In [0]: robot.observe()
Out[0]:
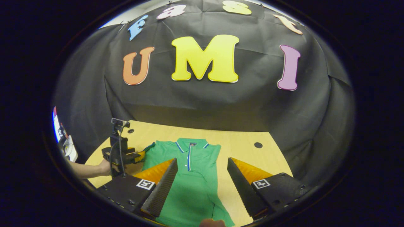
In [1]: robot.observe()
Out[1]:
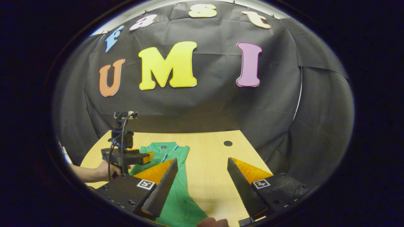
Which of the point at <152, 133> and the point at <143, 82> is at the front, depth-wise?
the point at <143, 82>
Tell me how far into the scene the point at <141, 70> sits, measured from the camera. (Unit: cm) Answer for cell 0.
approximately 49.9 cm
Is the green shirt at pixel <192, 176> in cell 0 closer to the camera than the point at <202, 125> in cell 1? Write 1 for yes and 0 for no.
1
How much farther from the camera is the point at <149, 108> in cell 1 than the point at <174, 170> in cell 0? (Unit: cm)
43.7 cm
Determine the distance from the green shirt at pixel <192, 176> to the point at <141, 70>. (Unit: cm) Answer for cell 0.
approximately 72.2 cm
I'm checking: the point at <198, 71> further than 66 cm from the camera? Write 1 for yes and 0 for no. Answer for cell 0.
0
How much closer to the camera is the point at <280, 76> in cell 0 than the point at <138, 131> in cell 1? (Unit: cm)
25.1 cm
